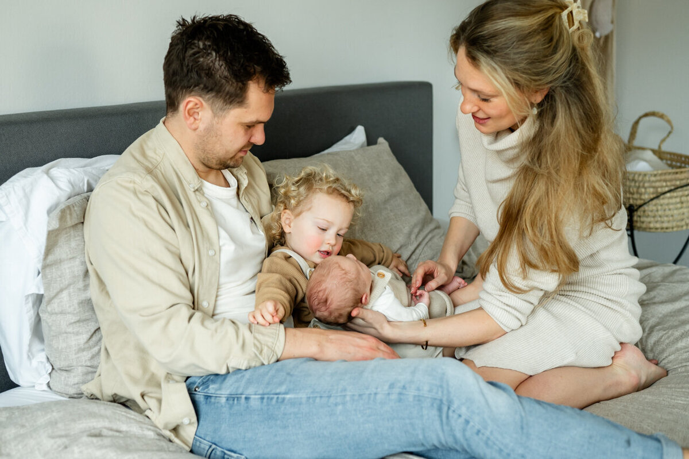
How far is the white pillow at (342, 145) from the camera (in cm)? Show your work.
Edges: (315, 155), (361, 125)
Real size ≈ 21.5 cm
Size in the image = √((361 - 315)² + (155 - 125)²) = 55 px
Focal length ≈ 640 px
Distance from the camera = focal length · real size / size in the image = 640 · 21.5 / 55 = 250.2 cm
